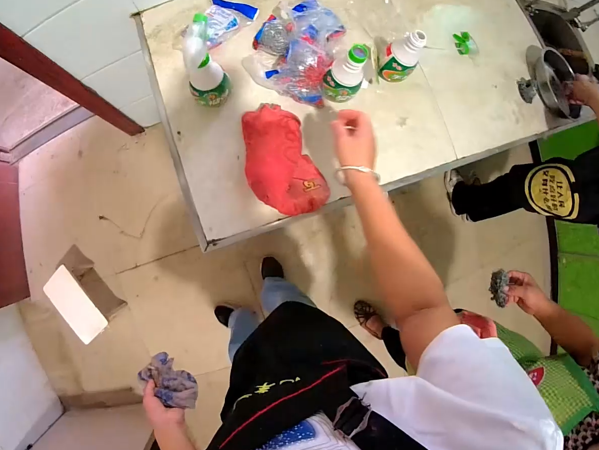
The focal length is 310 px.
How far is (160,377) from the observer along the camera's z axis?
1.694ft

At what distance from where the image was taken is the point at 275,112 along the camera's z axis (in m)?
0.544

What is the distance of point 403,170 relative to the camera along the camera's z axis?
64.2 cm

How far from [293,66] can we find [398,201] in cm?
98.0

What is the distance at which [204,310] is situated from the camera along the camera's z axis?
1319mm

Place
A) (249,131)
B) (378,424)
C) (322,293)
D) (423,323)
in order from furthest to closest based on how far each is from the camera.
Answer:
(322,293) > (249,131) > (423,323) > (378,424)

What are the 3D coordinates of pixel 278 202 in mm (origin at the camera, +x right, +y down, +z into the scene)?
(-39, -42, 584)

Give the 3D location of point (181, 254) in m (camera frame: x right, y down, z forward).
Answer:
(-0.523, 0.131, 1.312)

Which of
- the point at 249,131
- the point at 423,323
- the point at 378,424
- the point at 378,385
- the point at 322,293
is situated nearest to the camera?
the point at 378,424

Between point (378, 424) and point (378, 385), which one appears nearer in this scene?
point (378, 424)

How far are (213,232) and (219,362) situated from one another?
97.9 centimetres

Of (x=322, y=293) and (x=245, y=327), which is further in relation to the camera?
(x=322, y=293)

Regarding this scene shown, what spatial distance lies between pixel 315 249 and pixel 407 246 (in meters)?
1.062

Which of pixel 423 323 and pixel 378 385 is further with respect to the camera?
pixel 423 323

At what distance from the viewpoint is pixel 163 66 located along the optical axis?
56.3cm

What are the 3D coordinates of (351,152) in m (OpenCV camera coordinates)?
(0.074, -0.099, 0.421)

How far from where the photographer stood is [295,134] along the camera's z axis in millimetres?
568

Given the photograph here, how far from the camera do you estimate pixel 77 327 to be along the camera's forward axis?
3.272 feet

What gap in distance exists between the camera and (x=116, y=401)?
49.30 inches

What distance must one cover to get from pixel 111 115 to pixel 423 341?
1.175 m

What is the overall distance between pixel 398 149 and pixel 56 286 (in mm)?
1315

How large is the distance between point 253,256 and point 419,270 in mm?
1059

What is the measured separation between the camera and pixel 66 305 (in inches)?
38.74
